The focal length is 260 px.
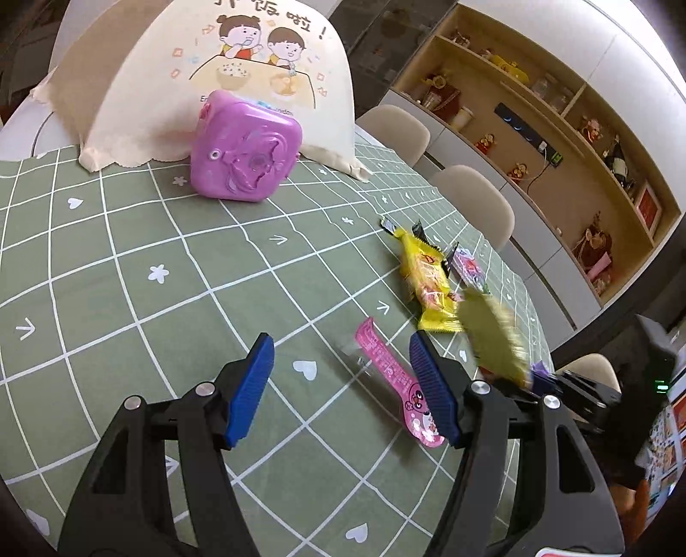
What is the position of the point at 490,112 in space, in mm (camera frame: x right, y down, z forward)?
(870, -935, 1134)

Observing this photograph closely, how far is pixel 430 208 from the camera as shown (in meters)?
0.496

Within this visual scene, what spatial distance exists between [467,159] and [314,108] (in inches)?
43.44

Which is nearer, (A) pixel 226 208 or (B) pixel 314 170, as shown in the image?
(A) pixel 226 208

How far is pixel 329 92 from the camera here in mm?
294

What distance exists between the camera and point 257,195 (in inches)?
8.13

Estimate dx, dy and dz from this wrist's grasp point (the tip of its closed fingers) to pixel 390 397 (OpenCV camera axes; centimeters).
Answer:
(3.4, 4.9, 3.2)

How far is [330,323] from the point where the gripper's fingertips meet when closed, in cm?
4.9

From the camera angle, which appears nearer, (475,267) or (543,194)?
(475,267)

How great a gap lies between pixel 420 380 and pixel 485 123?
1.630m

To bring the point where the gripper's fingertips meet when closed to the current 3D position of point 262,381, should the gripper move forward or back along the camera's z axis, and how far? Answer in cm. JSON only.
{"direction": "back", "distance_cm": 3.3}

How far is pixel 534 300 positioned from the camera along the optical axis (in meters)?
1.050

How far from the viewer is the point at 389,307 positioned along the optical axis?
22.4 cm

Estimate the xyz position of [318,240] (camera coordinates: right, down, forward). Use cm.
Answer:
(-2.0, -3.0, 23.2)

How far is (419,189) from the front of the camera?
55.3 cm

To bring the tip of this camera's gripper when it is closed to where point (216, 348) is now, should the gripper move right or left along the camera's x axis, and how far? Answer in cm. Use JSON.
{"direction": "left", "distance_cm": 6.6}

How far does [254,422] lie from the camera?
0.364ft

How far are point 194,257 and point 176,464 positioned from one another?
0.123 m

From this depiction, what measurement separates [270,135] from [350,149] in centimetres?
21.7

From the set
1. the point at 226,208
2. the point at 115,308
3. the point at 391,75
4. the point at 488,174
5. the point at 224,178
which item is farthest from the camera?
the point at 391,75

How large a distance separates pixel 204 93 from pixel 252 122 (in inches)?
4.51

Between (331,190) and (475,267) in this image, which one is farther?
(475,267)

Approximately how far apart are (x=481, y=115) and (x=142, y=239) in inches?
65.94

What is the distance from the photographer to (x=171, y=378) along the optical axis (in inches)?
4.00

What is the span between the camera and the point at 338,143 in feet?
1.117

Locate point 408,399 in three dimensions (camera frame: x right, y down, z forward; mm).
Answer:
(43, 79, 147)

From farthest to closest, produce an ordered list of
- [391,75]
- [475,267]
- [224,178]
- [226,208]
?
[391,75], [475,267], [226,208], [224,178]
